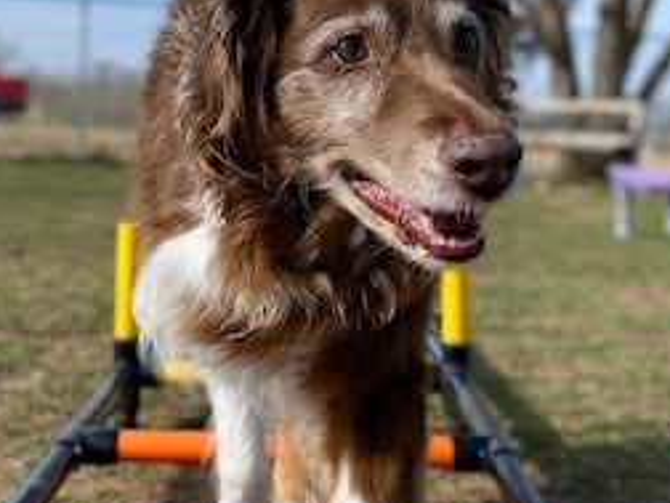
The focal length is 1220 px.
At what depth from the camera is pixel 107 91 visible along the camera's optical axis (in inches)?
855

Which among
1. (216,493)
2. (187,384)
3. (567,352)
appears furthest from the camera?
(567,352)

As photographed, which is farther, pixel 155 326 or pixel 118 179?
pixel 118 179

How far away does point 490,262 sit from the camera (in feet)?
36.4

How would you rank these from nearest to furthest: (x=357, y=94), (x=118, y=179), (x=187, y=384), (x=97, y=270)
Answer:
(x=357, y=94) → (x=187, y=384) → (x=97, y=270) → (x=118, y=179)

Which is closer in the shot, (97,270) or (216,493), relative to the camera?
(216,493)

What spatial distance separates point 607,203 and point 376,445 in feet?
53.7

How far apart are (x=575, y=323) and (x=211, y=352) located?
540 cm

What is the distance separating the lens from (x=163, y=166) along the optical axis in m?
3.11

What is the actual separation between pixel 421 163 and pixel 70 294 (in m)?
5.84

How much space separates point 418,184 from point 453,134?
131 mm

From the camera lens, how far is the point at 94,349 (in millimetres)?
6381

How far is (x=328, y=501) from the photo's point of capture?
115 inches

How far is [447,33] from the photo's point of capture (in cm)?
283

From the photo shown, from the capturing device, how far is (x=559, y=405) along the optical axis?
5785 millimetres

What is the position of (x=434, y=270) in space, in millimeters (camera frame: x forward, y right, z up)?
(2594, 211, -39)

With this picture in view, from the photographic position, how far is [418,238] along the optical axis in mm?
2501

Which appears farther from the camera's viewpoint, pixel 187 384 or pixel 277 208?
pixel 187 384

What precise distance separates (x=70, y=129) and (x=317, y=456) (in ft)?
62.8

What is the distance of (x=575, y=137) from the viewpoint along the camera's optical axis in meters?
21.3

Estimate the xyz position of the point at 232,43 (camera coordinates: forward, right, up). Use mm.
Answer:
(2852, -241, 488)

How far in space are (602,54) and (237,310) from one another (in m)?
20.6

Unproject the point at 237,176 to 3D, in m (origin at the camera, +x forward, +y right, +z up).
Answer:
(2.82, -0.23, 0.17)
